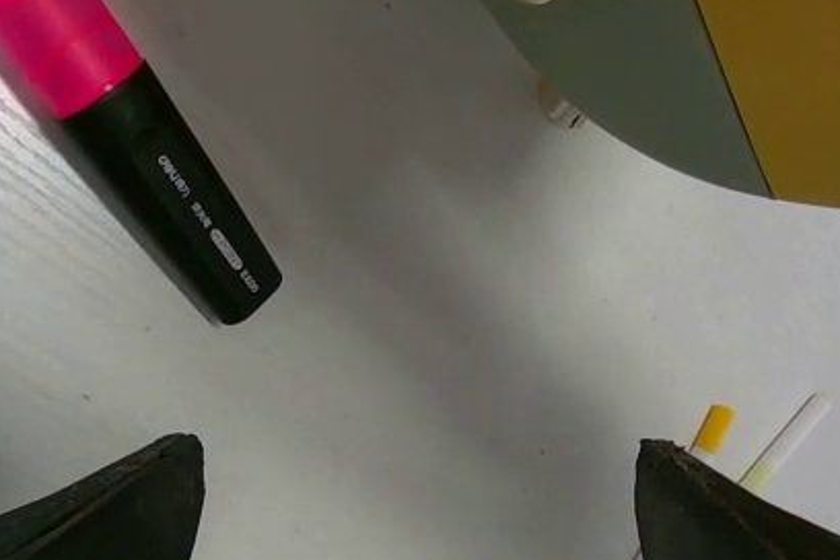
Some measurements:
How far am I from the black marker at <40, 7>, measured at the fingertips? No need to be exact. Approximately 135 mm.
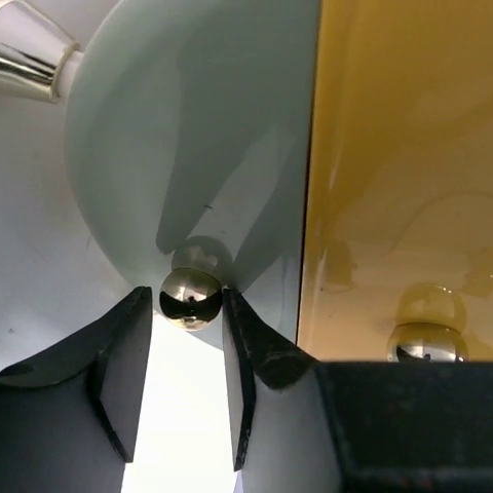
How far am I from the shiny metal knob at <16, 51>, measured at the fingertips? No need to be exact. Approximately 92 mm.
